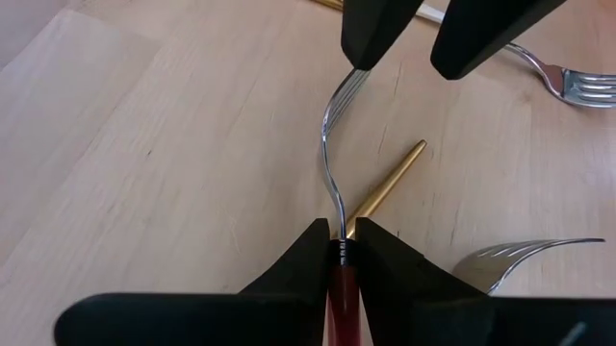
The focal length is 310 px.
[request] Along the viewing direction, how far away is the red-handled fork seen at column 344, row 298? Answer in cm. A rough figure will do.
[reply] Maybe 9 cm.
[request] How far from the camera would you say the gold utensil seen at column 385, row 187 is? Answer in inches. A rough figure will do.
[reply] Maybe 5 in.
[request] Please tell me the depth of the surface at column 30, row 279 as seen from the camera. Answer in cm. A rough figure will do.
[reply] 10 cm.
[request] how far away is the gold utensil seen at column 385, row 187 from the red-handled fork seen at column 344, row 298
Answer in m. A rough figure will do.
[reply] Somewhere around 0.05 m.
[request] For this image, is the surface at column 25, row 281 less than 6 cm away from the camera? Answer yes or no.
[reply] no
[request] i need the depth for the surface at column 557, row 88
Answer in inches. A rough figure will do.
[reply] 6 in, roughly.
